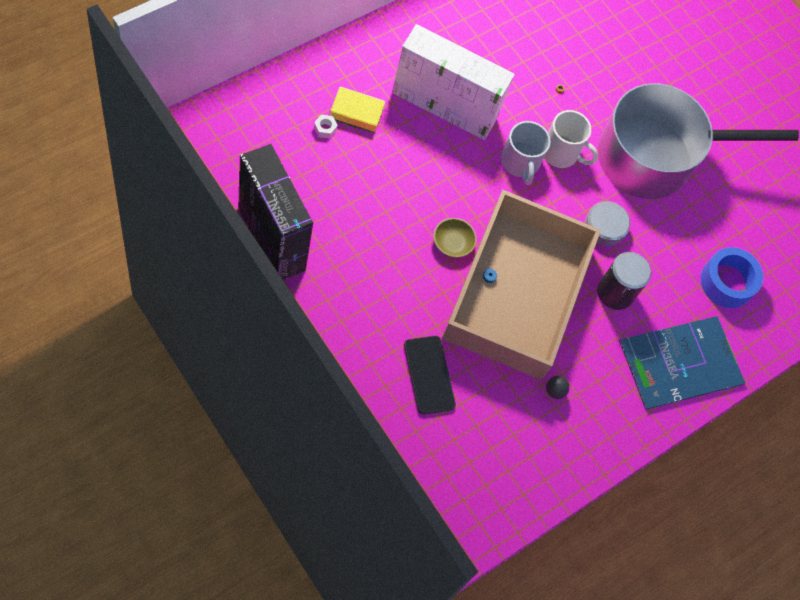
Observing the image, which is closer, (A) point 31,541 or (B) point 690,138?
(B) point 690,138

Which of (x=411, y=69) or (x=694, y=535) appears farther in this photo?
(x=694, y=535)

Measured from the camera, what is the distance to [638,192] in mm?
2418

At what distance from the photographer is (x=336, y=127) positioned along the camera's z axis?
238.7 centimetres

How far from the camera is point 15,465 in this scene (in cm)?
286.3

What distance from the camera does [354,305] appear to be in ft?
7.410

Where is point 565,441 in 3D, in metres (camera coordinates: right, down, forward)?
(0.299, 0.256, 2.209)

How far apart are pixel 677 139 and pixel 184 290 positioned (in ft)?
3.438

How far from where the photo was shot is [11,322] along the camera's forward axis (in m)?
3.000

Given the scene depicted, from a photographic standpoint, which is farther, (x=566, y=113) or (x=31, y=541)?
(x=31, y=541)

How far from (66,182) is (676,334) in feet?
5.486

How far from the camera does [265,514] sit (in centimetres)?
289.7

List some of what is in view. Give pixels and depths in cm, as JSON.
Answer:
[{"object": "box", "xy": [274, 211], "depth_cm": 208.9}, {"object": "phone", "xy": [429, 374], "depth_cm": 221.6}]

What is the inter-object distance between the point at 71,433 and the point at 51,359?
7.74 inches

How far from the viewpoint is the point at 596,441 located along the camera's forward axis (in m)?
2.217

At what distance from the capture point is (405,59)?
233.9 cm

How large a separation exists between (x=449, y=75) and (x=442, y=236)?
0.305m

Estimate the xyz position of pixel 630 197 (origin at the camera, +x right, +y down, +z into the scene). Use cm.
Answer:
(45.9, -20.4, 243.3)
